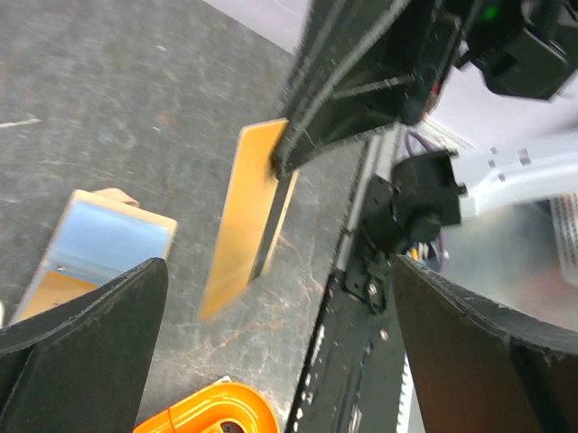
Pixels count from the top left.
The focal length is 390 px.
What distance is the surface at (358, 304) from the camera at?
Its depth is about 47.1 cm.
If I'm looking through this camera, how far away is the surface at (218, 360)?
About 37.5 cm.
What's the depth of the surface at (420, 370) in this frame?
It's about 11.9 cm away.
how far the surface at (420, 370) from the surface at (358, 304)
Around 35.9 cm.
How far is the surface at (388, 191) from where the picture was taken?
Around 57.5 cm.
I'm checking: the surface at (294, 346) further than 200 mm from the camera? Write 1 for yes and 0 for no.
1
